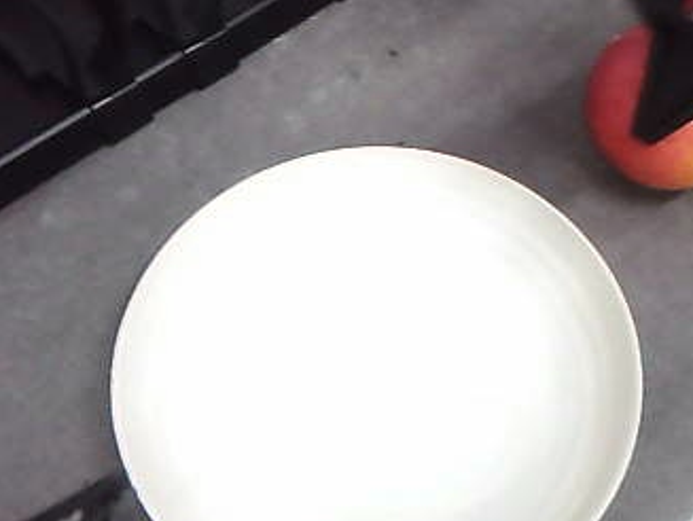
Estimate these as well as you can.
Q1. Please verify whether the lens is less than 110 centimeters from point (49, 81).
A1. Yep.

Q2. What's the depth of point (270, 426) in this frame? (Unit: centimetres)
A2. In camera coordinates, point (270, 426) has a depth of 38.5 centimeters.

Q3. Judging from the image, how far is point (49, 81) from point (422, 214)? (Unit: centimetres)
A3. Point (49, 81) and point (422, 214) are 17.8 centimeters apart.

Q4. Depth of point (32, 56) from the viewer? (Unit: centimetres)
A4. In camera coordinates, point (32, 56) has a depth of 46.2 centimeters.

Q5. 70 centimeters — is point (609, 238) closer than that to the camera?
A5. Yep.

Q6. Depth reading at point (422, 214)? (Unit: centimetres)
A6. Point (422, 214) lies at roughly 42.9 centimeters from the camera.

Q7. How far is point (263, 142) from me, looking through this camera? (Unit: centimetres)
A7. Judging by eye, point (263, 142) is 45.9 centimeters from the camera.

